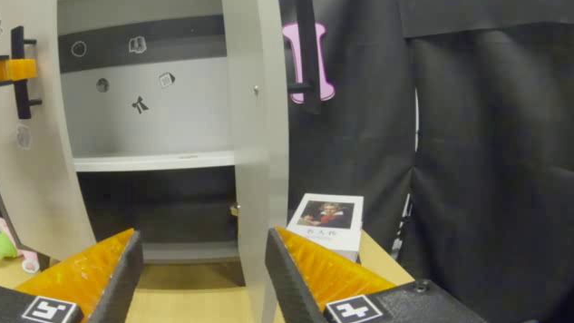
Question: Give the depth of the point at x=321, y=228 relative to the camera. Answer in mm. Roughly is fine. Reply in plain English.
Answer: The camera is separated from the point at x=321, y=228 by 669 mm.

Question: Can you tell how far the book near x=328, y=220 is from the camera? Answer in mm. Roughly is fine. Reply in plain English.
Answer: Measured from the camera, the book near x=328, y=220 is 704 mm away.

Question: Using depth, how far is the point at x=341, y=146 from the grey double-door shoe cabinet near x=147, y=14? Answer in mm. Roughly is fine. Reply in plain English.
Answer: The point at x=341, y=146 and the grey double-door shoe cabinet near x=147, y=14 are 807 mm apart.

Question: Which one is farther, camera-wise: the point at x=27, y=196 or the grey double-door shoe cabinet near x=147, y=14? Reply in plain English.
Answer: Out of the point at x=27, y=196 and the grey double-door shoe cabinet near x=147, y=14, the one further from the camera is the grey double-door shoe cabinet near x=147, y=14.

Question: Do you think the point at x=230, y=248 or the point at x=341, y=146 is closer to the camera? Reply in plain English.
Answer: Checking the point at x=230, y=248 against the point at x=341, y=146, the one with less depth is the point at x=230, y=248.

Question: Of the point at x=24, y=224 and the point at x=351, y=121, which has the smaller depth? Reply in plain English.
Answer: Comparing how far the point at x=24, y=224 and the point at x=351, y=121 are from the camera, the nearer is the point at x=24, y=224.

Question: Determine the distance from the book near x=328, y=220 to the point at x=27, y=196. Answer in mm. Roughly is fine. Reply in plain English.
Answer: distance from the book near x=328, y=220 to the point at x=27, y=196 is roughly 651 mm

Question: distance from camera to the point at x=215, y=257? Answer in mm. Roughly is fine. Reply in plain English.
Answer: From the lens, the point at x=215, y=257 is about 588 mm away.

